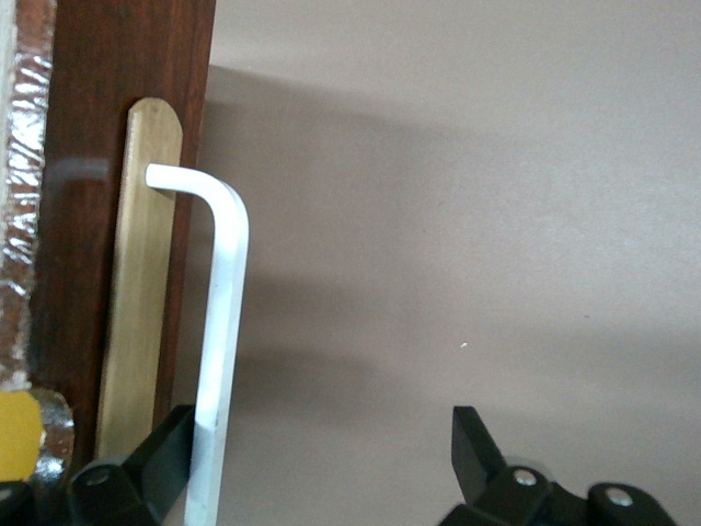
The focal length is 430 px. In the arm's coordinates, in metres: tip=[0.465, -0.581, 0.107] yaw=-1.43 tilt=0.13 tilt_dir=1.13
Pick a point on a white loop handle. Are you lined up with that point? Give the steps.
White loop handle: at (219, 307)
Going straight down, the gripper lands at: (357, 358)
Error right in the picture ≈ -0.028 m
Error up in the picture ≈ 0.050 m
Picture right, in the arm's axes = (cos(yaw), sin(yaw)) = (cos(-1.43), sin(-1.43)) = (0.140, -0.990)
Picture up, in the arm's axes = (-sin(yaw), cos(yaw)) = (0.990, 0.140)
Move = error right * picture right + error up * picture up = -0.028 * (0.140, -0.990) + 0.050 * (0.990, 0.140) = (0.046, 0.035) m
Goal = tip + move = (0.465, -0.581) + (0.046, 0.035) = (0.511, -0.546) m
Length of the move = sqrt(0.046^2 + 0.035^2) = 0.058 m
Lined up (within 0.02 m)? 0.058 >= 0.02, so no
